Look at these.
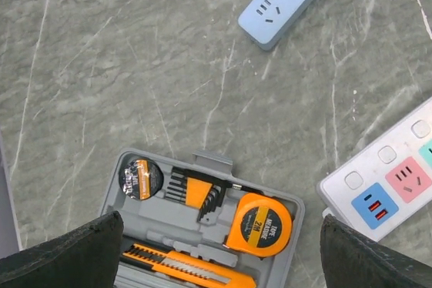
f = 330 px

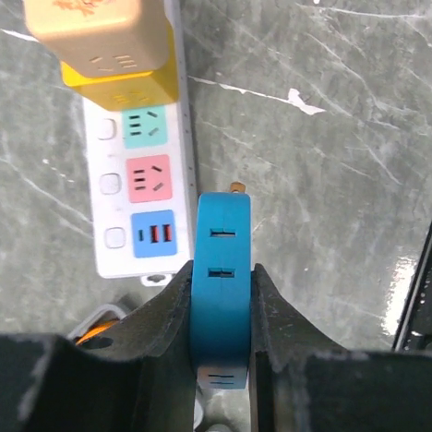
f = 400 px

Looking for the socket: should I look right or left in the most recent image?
left
